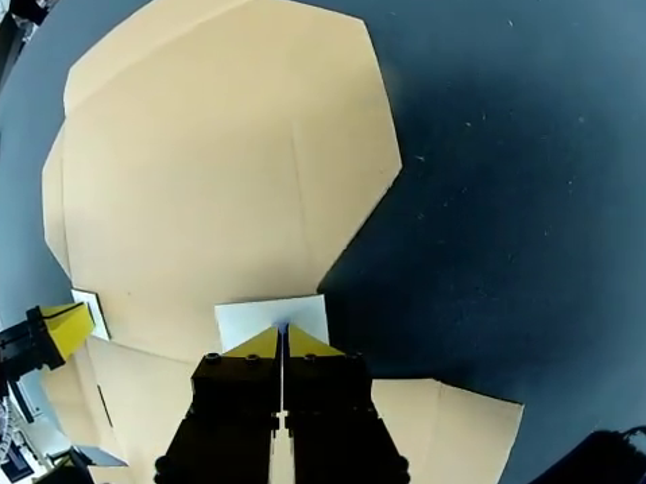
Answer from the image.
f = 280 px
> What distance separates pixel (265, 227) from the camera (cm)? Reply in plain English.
I'd say 10.9 centimeters.
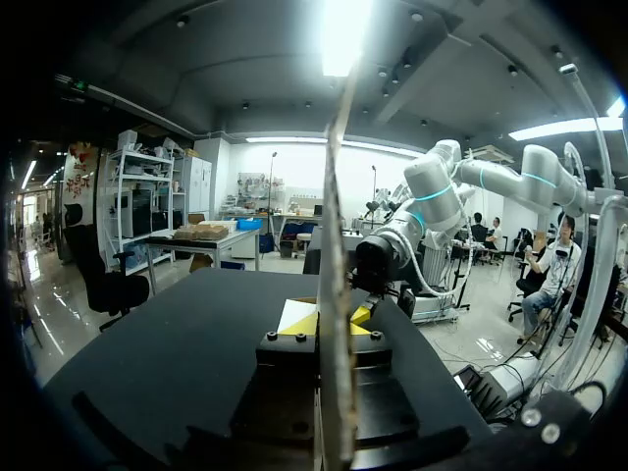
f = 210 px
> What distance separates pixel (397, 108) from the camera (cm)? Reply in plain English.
I'd say 305.0 centimeters.
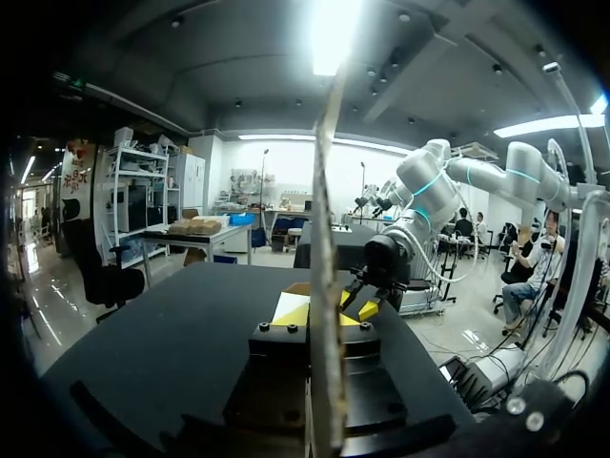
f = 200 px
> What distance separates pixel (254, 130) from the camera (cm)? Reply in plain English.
I'd say 406.3 centimeters.
